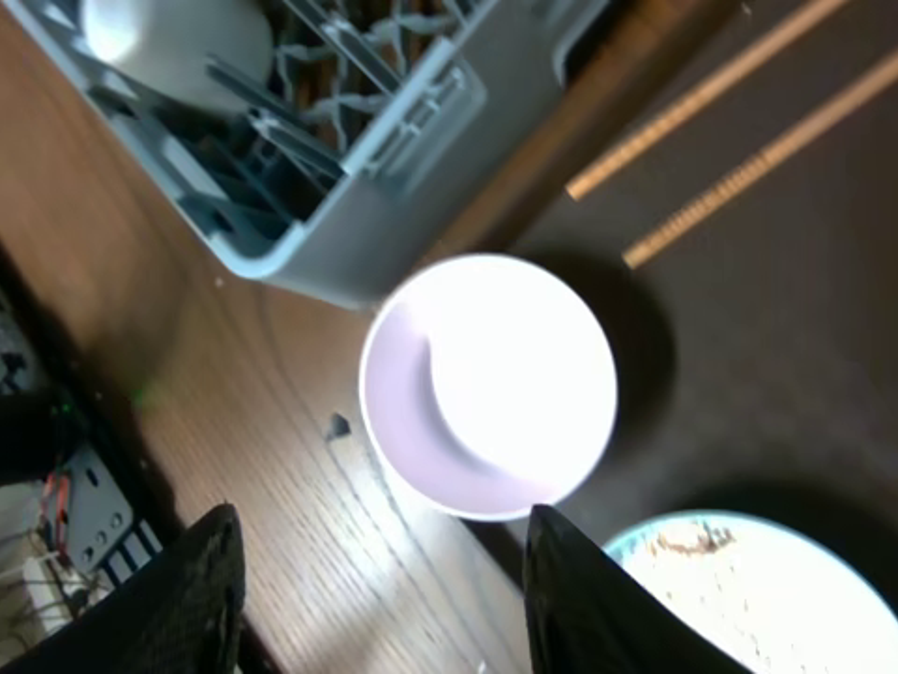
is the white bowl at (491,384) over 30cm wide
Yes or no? No
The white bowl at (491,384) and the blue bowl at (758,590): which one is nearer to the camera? The blue bowl
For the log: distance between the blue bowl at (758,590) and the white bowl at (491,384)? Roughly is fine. 15cm
